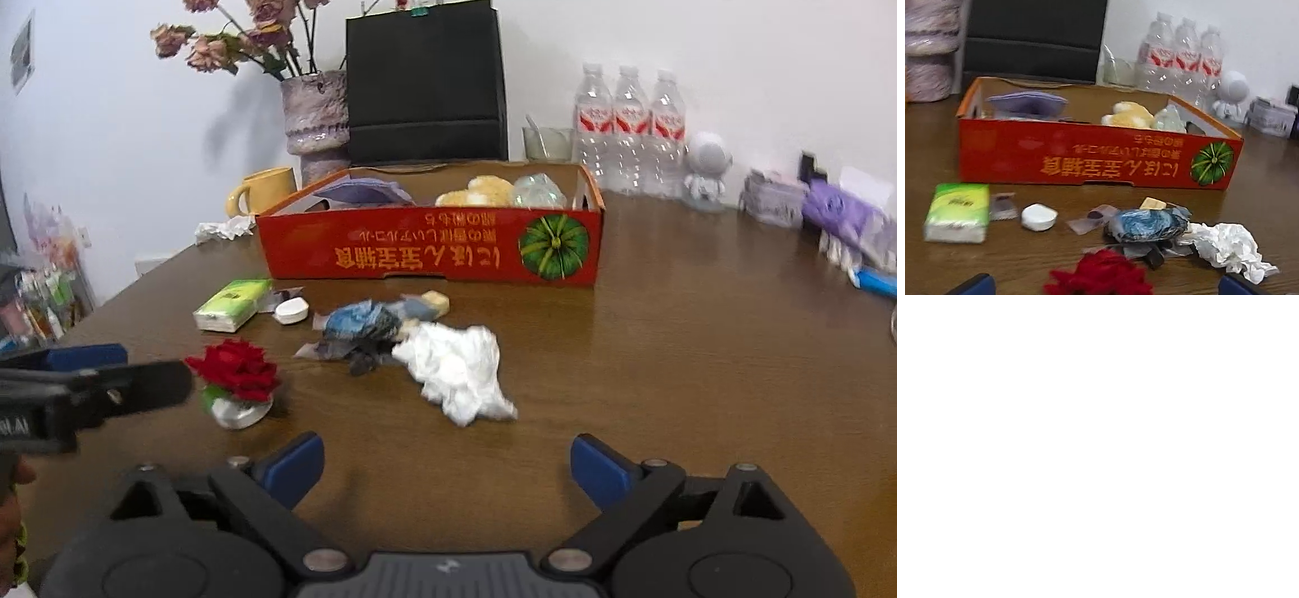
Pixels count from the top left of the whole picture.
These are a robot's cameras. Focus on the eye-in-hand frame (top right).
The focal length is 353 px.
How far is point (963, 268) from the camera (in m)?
0.235
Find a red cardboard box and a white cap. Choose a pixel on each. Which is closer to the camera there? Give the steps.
Red cardboard box: at (1091, 162), depth ≈ 36.6 cm
White cap: at (1038, 217), depth ≈ 29.0 cm
Comparison: 29.0 < 36.6
Answer: white cap
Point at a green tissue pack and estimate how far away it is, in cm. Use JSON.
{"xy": [958, 212], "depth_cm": 25.9}
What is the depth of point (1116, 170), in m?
0.379
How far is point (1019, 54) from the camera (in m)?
0.592
